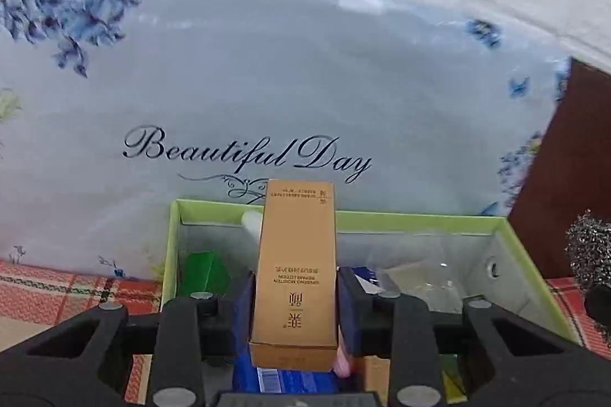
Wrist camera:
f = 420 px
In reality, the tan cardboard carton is 1.0 inches wide.
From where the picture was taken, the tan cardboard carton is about 5.3 inches away.
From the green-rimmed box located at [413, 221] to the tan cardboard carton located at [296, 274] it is 8.1 inches.
